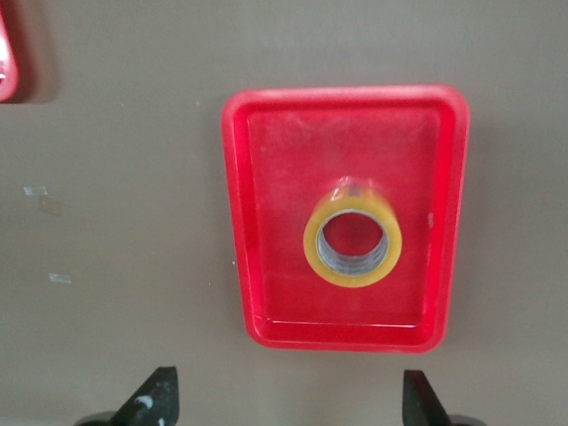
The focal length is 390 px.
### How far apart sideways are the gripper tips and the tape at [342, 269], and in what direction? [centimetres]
4.1 centimetres to the right.

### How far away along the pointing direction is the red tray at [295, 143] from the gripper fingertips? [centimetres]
Roughly 30.5 centimetres.

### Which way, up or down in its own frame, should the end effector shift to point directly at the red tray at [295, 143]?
Up.

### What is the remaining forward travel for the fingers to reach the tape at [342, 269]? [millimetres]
Roughly 300 millimetres.

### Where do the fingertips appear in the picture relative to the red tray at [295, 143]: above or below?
Below.

